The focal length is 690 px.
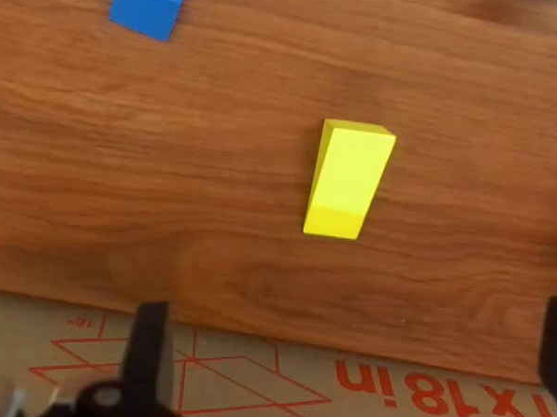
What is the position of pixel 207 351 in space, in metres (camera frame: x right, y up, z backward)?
(-0.040, -0.081, -0.381)

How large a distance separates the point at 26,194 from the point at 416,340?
0.235 m

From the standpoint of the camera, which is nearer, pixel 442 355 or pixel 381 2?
pixel 381 2

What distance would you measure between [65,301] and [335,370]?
15.9cm

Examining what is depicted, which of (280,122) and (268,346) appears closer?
(280,122)

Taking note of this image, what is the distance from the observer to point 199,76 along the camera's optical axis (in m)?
0.351

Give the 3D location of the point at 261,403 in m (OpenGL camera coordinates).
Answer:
(-0.009, -0.102, -0.352)

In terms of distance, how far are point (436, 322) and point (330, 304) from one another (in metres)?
0.064

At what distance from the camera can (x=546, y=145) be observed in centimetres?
37.4

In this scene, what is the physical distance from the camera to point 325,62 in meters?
0.354

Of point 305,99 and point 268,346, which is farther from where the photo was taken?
point 268,346

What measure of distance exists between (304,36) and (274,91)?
0.031 meters

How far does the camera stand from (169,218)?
371mm

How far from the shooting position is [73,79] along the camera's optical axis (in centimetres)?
34.6

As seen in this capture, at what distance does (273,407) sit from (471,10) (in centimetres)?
22.4

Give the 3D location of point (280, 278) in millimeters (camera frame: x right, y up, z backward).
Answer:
(1, -40, -386)

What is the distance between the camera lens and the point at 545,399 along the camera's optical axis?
0.408 m

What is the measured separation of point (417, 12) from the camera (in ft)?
1.150

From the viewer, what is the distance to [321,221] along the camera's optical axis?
364 millimetres

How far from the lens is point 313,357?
1.302ft

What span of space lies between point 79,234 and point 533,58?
254 mm
